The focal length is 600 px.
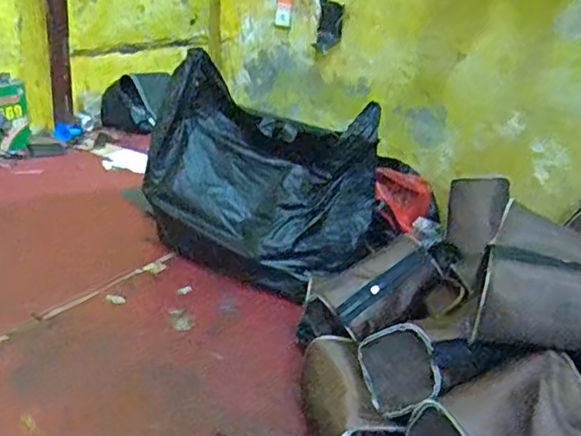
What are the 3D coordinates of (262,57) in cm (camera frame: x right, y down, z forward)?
(-9.2, -52.6, 197.0)

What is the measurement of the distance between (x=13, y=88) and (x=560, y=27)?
206.4 centimetres

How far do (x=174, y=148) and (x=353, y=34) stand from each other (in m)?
0.637

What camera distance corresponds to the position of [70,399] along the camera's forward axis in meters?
1.062

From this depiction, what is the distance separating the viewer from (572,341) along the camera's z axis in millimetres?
935

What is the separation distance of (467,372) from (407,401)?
3.82 inches

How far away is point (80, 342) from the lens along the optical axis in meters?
1.226

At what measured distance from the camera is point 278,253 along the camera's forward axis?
1.434 m

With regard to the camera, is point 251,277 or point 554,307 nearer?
point 554,307

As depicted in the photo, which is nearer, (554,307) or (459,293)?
(554,307)

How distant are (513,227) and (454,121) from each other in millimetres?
500

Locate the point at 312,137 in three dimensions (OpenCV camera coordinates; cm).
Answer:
(5.5, -20.1, 149.8)

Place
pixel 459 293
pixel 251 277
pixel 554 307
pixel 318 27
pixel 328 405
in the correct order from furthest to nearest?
pixel 318 27, pixel 251 277, pixel 459 293, pixel 328 405, pixel 554 307

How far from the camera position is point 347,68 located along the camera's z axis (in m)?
1.858

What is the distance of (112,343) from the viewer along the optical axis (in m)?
1.226

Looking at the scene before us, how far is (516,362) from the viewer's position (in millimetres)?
839

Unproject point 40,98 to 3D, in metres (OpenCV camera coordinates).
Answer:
(-1.115, -0.534, 2.678)

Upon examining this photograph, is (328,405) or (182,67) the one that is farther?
(182,67)

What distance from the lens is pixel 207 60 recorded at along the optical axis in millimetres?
1617

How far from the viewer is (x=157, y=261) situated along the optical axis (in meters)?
1.608

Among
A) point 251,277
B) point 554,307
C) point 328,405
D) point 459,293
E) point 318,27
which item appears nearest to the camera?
point 554,307

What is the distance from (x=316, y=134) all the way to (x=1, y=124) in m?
1.502

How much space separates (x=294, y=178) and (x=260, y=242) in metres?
0.181
